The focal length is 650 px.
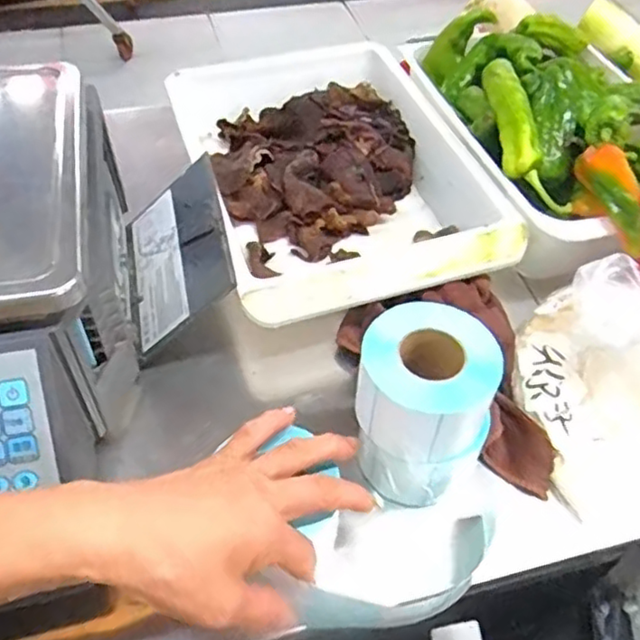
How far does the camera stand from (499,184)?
59.4 cm

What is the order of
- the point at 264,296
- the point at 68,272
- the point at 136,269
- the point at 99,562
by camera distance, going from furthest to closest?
the point at 136,269 > the point at 264,296 > the point at 68,272 > the point at 99,562

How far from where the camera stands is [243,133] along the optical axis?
2.365 feet

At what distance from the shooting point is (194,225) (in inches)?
21.71

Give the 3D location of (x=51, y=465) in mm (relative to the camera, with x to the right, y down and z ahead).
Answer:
(-156, 84, 380)

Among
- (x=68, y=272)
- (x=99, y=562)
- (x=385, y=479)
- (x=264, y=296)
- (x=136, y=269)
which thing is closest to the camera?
(x=99, y=562)

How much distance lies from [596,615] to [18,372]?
0.534m

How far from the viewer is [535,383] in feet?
1.650

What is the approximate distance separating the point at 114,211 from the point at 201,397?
0.638 feet

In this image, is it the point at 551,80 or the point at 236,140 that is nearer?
the point at 551,80

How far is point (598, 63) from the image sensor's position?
28.51 inches

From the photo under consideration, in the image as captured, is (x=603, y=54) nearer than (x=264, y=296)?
No

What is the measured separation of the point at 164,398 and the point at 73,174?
195 millimetres

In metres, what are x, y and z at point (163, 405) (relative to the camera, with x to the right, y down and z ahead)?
(-0.128, 0.070, 0.535)

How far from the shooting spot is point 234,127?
0.720 meters

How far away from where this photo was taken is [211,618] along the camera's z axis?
31.9cm

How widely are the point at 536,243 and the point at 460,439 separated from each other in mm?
237

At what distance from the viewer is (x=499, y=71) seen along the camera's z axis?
613mm

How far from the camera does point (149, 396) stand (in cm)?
53.2

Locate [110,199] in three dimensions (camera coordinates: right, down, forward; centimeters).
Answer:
(-18.9, -10.9, 59.1)

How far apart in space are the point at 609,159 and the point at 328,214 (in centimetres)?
24.9

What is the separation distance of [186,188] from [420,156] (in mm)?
260

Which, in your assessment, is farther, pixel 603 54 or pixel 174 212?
pixel 603 54
